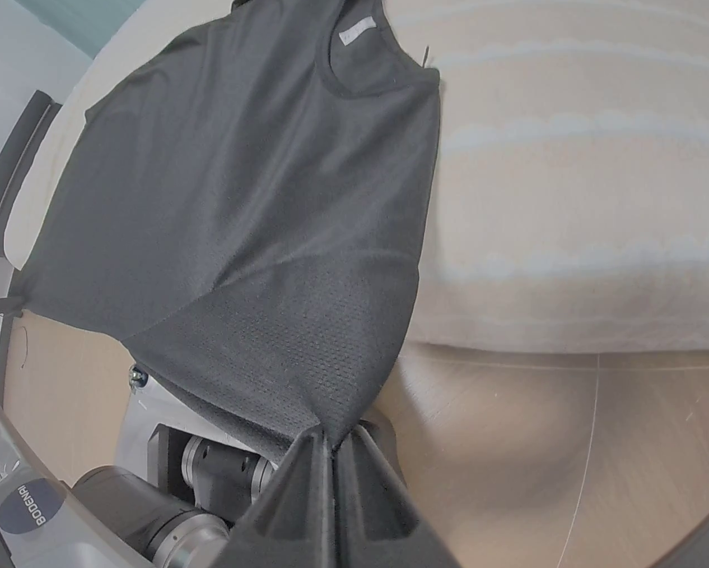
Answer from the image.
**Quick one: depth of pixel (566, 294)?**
0.146 metres

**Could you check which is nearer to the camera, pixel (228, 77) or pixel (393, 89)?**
pixel (393, 89)

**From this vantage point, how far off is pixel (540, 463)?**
0.430 metres

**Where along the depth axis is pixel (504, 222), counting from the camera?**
0.142 metres

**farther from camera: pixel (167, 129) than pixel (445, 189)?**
yes

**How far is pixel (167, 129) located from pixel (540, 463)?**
0.757 metres

